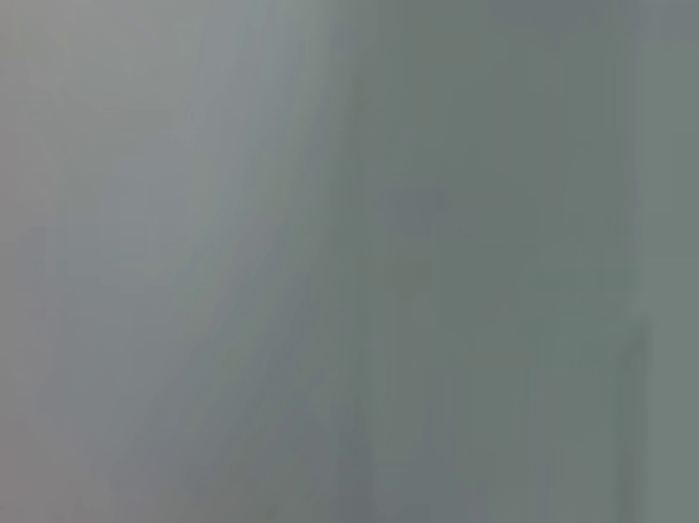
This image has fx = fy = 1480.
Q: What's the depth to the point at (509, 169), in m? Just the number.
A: 0.638
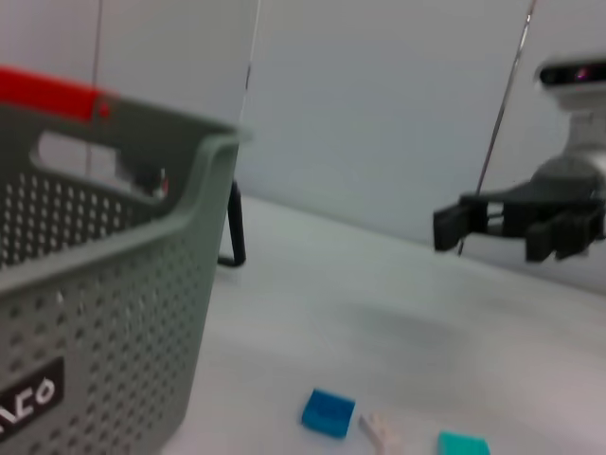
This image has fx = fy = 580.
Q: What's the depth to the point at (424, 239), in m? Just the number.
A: 0.870
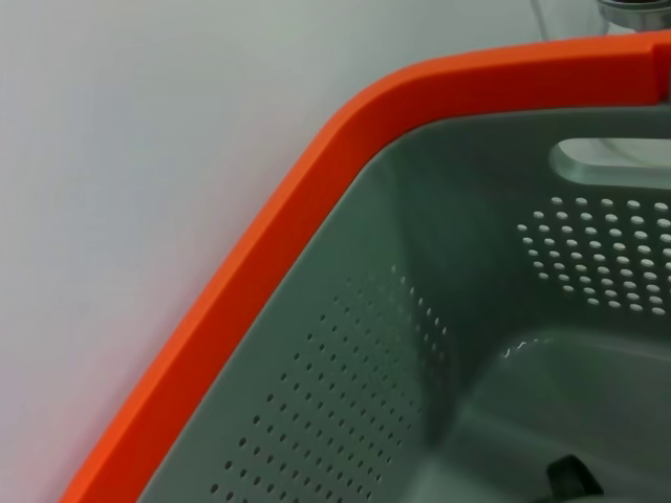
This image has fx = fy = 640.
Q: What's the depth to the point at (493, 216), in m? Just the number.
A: 0.294
